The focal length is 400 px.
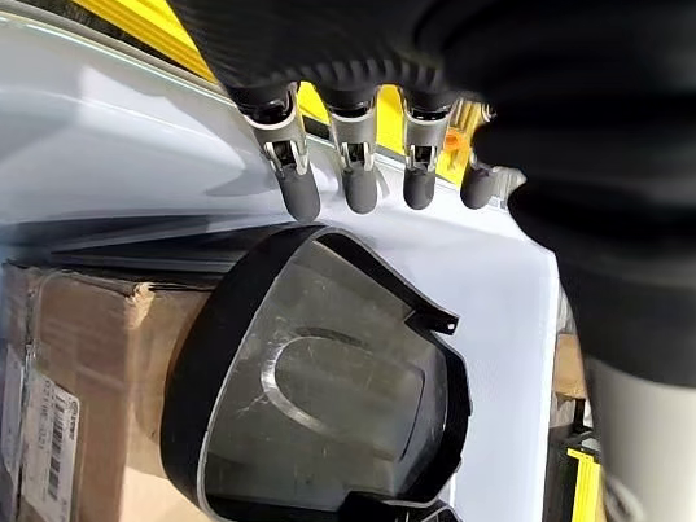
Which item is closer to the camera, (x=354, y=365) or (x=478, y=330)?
(x=354, y=365)

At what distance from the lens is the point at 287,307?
20.4 centimetres

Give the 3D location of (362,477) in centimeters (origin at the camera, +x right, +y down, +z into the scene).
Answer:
(0.9, 14.2, 25.8)

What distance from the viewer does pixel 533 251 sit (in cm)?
31.8

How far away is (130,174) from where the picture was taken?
136 millimetres

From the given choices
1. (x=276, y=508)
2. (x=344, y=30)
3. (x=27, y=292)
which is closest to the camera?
(x=344, y=30)

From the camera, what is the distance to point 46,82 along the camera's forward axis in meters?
0.09

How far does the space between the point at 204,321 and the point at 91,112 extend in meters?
0.09

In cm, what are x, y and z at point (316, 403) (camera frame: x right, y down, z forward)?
(-1.7, 8.1, 22.8)

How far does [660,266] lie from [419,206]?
124 mm

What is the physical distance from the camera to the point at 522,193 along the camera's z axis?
6.8 centimetres

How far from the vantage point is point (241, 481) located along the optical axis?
18.5cm

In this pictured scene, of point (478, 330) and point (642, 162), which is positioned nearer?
point (642, 162)

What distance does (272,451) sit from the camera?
203 millimetres

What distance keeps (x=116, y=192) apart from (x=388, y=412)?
215mm

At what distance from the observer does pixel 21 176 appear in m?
0.14

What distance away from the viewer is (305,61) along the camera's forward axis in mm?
80

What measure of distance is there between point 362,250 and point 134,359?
4.20 inches

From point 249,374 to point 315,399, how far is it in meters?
0.05

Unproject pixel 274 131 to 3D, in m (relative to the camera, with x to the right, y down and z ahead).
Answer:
(-0.021, -0.037, 0.121)

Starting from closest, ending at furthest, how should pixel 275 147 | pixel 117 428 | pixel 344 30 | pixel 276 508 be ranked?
pixel 344 30 < pixel 275 147 < pixel 117 428 < pixel 276 508

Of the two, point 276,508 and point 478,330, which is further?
point 478,330

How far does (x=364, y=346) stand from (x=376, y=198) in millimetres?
115
